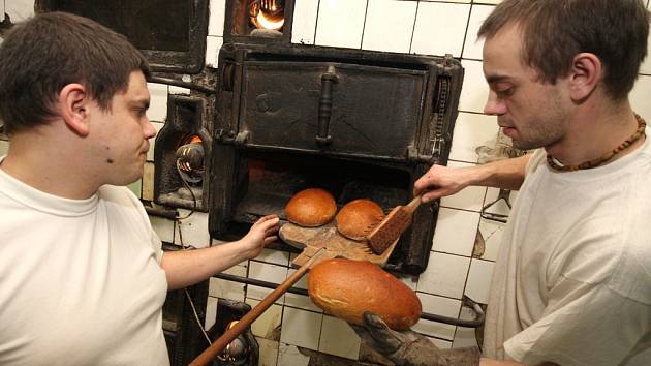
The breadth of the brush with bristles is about 6cm.
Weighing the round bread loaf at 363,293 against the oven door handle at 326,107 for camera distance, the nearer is the round bread loaf.
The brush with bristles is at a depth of 122cm.
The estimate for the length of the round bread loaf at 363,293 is 27cm.
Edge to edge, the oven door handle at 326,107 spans 4cm.
